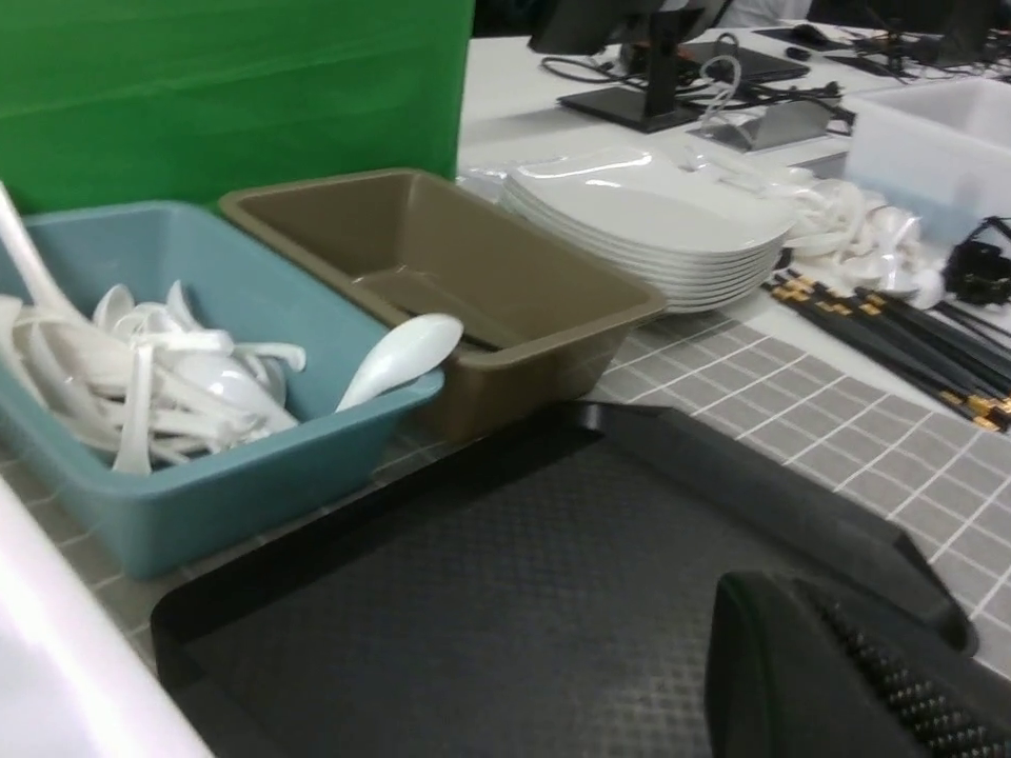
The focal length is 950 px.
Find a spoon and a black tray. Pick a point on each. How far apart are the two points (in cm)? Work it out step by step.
Spoon: pixel (413, 348), depth ≈ 56.0 cm
Black tray: pixel (474, 619), depth ≈ 51.1 cm
Offset in the image plane ≈ 15.2 cm
Depth offset = 56.0 - 51.1 = 4.9 cm
Straight-line distance = √(offset in the image plane² + depth offset²) = √(15.2² + 4.9²) = 16.0 cm
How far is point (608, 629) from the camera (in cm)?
52.0
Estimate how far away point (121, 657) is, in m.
0.281
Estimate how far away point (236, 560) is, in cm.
51.2
